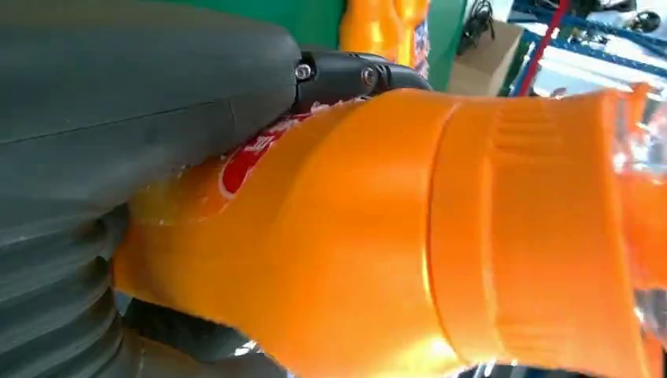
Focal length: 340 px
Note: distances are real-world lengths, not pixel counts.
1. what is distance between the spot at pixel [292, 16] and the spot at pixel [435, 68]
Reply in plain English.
I get 51.3 centimetres.
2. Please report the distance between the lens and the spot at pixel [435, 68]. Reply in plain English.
Its depth is about 75.5 centimetres.
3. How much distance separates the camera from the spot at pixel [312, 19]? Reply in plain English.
The spot at pixel [312, 19] sits about 35.3 centimetres away.
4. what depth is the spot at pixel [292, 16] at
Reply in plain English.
Its depth is about 32.6 centimetres.
